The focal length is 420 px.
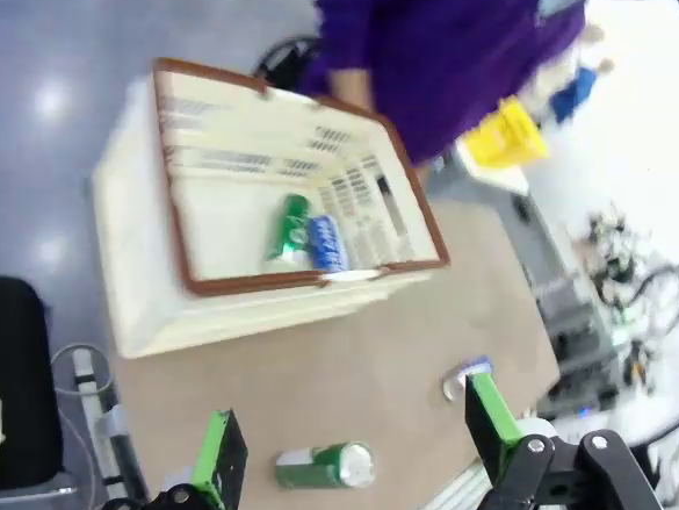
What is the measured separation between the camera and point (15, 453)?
1.813 ft

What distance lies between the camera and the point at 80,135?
4.325 feet

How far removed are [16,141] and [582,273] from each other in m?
2.884

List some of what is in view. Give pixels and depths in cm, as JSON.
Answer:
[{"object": "blue can", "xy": [454, 385], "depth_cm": 78.0}, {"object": "Shopping basket", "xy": [147, 285], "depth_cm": 34.7}, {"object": "green can", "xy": [326, 466], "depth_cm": 40.6}, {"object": "table", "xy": [344, 354], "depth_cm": 63.0}]

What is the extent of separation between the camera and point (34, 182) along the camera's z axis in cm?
114.2

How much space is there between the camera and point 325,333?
2.039ft

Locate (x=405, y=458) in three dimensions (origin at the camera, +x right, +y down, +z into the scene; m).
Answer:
(0.109, 0.331, 0.625)

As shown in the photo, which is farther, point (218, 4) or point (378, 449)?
point (218, 4)

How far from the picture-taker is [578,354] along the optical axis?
2226 mm

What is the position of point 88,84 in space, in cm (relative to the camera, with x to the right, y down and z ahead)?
(-101.4, -71.1, 140.5)

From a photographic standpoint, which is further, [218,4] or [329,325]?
[218,4]

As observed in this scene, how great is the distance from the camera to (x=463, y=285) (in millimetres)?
944

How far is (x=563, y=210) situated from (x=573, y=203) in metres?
0.125

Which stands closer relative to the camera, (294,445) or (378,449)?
(294,445)

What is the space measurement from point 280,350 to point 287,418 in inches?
3.71

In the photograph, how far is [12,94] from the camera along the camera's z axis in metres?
1.161

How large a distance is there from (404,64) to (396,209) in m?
0.301

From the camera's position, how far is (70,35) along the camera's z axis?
1.410 metres
